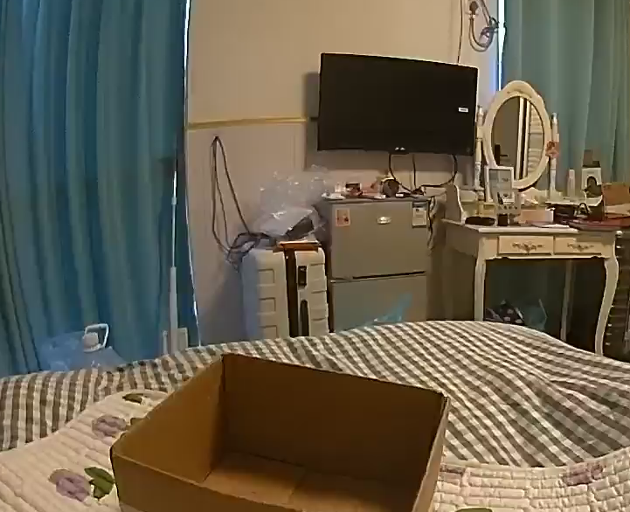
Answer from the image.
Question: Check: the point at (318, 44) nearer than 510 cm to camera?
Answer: yes

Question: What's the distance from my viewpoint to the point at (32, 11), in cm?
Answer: 200.3 cm

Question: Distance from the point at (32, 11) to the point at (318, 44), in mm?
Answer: 1312 mm

